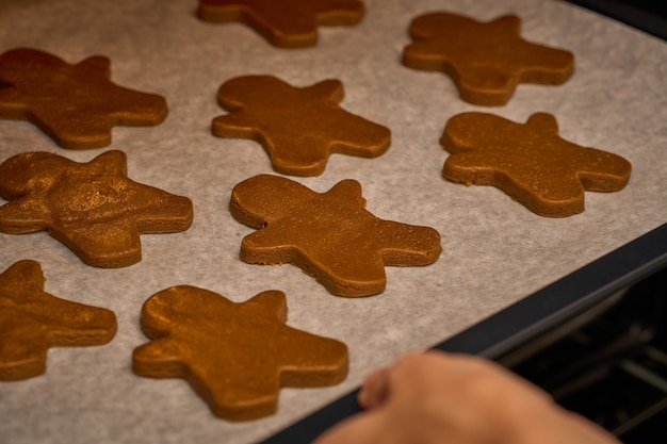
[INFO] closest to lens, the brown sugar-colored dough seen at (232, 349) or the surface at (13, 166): the brown sugar-colored dough seen at (232, 349)
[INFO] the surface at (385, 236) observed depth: 64.8 cm
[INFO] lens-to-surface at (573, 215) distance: 68.1 cm
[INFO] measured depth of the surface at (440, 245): 65.1 cm
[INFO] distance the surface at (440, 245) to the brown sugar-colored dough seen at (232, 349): 11.5 cm
